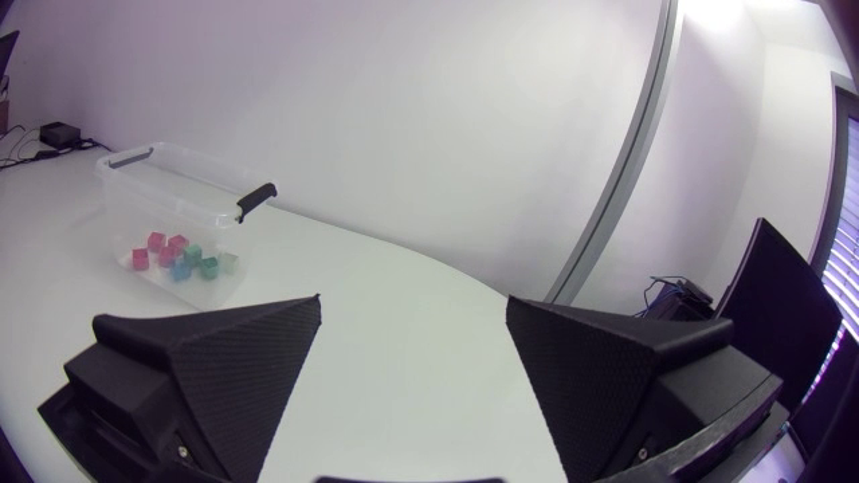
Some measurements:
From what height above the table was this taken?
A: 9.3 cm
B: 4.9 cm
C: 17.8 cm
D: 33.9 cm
D

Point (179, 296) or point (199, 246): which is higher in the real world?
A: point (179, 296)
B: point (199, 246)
B

